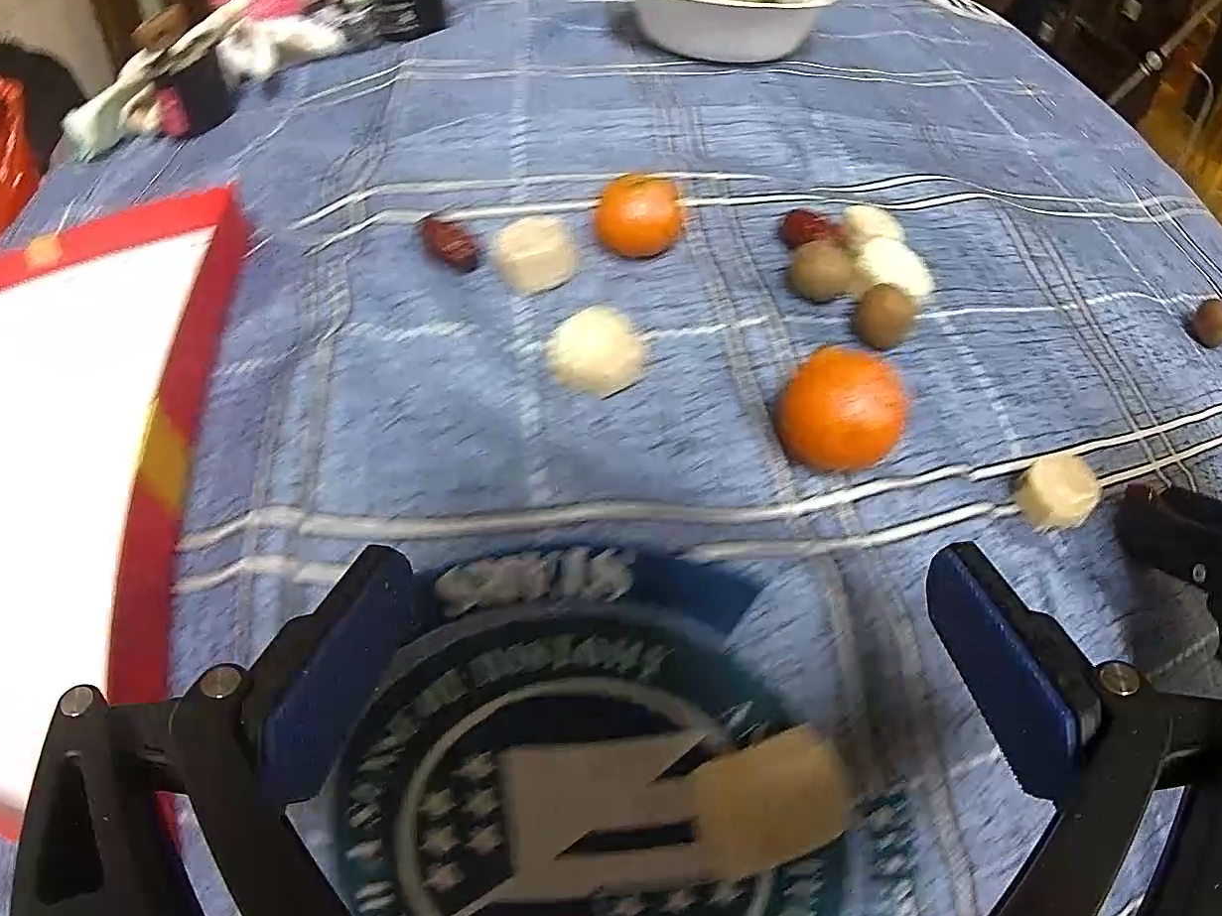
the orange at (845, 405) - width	0.036 meters
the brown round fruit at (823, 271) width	0.023 meters
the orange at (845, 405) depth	0.156 meters
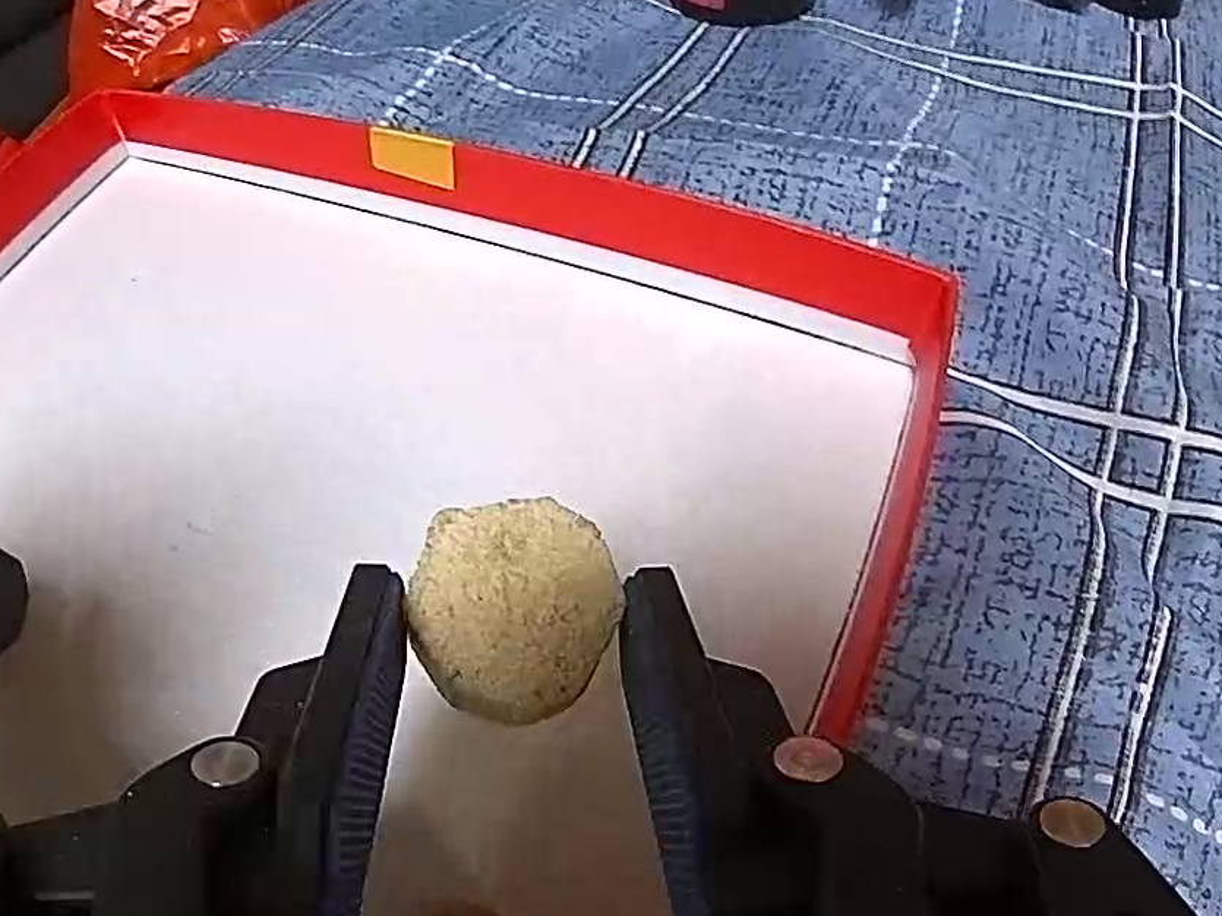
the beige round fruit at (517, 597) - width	0.027 meters
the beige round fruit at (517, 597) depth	0.110 meters
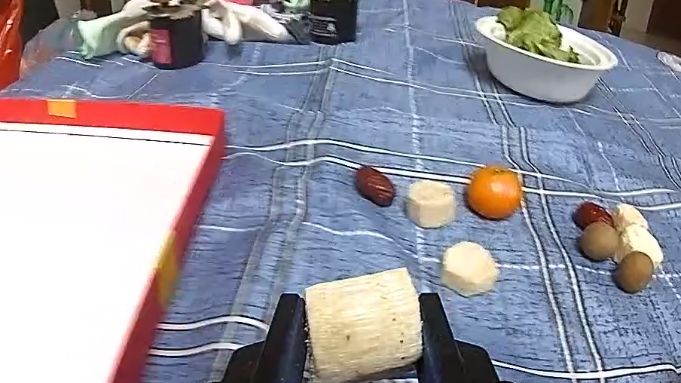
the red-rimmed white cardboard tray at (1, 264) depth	0.194 meters
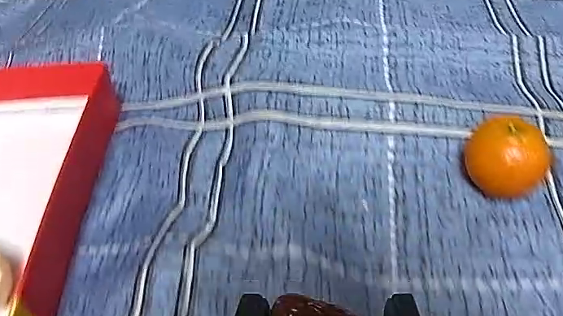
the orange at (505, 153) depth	0.177 meters
